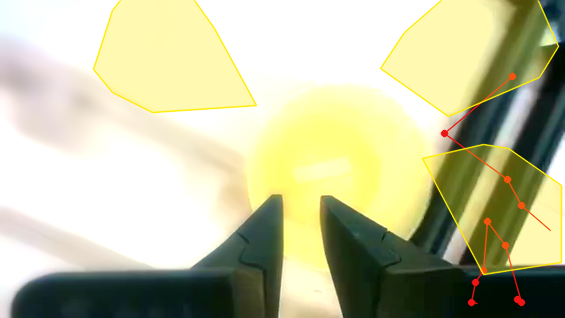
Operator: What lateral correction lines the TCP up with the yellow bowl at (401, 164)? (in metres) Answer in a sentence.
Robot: It's 0.081 metres to the right.
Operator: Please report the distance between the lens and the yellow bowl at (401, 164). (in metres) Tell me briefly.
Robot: 0.220 metres or so.
